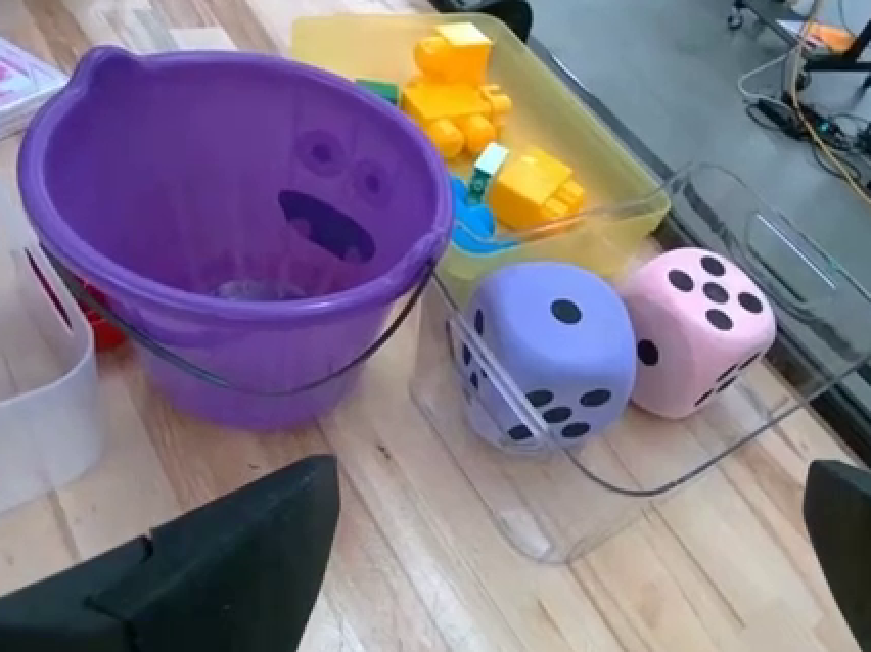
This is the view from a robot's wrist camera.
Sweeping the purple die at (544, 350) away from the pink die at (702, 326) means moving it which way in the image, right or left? left
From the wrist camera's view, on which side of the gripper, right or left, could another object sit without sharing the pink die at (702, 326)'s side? left
